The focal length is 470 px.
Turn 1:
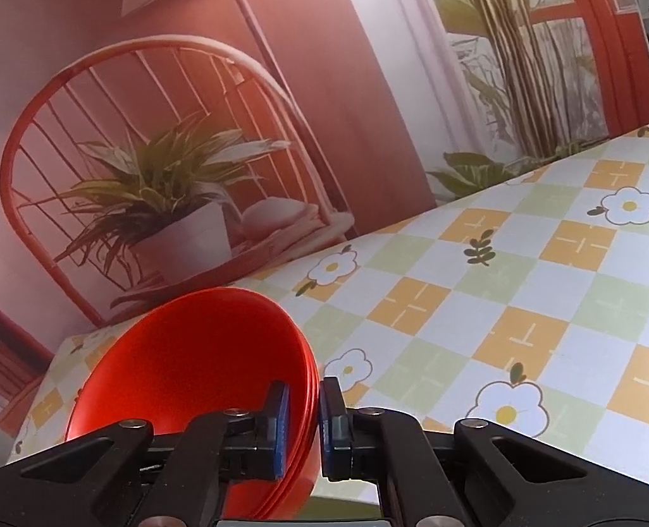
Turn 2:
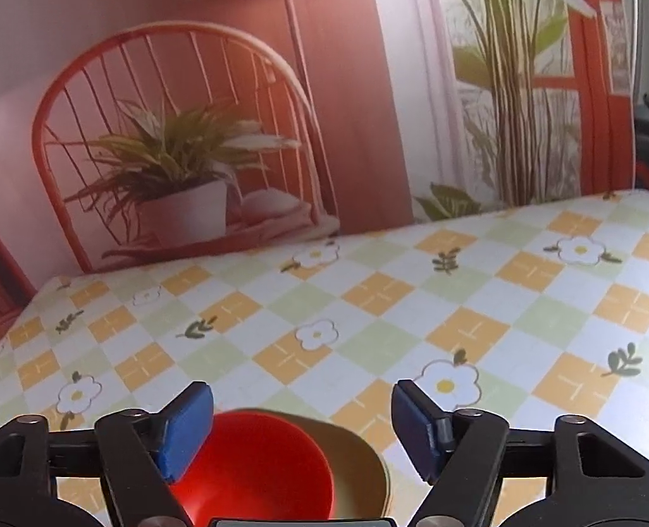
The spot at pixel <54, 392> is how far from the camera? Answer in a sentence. The depth of the spot at pixel <54, 392> is 450 millimeters.
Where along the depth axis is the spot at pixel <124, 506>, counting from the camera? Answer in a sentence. The range from the camera to the spot at pixel <124, 506> is 58 millimeters.
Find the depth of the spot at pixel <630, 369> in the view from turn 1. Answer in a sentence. The spot at pixel <630, 369> in the view from turn 1 is at a depth of 267 millimeters.
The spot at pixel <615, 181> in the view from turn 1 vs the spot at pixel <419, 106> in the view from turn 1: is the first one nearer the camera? yes
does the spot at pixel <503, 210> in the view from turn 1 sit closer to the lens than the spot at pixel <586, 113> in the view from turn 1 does yes
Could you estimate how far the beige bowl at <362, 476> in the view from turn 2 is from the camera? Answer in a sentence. Looking through the camera, the beige bowl at <362, 476> in the view from turn 2 is about 282 millimeters away.
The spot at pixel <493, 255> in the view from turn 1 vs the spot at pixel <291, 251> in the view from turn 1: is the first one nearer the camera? yes
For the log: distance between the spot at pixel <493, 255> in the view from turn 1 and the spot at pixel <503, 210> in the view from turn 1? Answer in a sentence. The straight-line distance between the spot at pixel <493, 255> in the view from turn 1 and the spot at pixel <503, 210> in the view from turn 1 is 68 millimeters.
